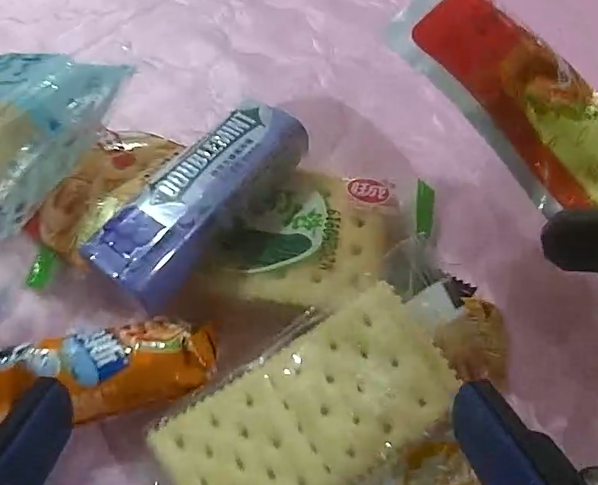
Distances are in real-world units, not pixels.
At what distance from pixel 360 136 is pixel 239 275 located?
86 millimetres

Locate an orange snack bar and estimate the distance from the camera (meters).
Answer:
(109, 359), 0.107 meters

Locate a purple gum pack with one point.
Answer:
[200,199]

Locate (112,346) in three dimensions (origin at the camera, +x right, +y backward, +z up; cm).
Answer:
(-4.7, -10.9, -2.7)

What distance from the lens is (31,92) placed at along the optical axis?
0.412ft

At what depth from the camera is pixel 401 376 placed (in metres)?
0.105

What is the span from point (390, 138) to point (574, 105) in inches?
3.55

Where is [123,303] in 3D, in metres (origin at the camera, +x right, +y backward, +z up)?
(-0.055, -0.140, -0.020)

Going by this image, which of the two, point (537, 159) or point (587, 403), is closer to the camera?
point (537, 159)

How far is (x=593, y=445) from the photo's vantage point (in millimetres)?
130

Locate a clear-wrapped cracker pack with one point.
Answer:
(299,420)

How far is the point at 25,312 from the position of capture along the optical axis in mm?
134

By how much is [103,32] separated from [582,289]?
0.808 feet

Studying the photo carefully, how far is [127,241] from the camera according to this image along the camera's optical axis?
0.112 metres

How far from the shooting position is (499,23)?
0.098 metres

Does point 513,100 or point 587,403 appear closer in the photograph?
point 513,100

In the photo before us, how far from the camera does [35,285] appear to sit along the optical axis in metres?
0.138

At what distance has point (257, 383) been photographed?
0.341 ft

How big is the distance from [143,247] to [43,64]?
0.080 meters

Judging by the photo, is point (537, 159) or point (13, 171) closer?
point (537, 159)
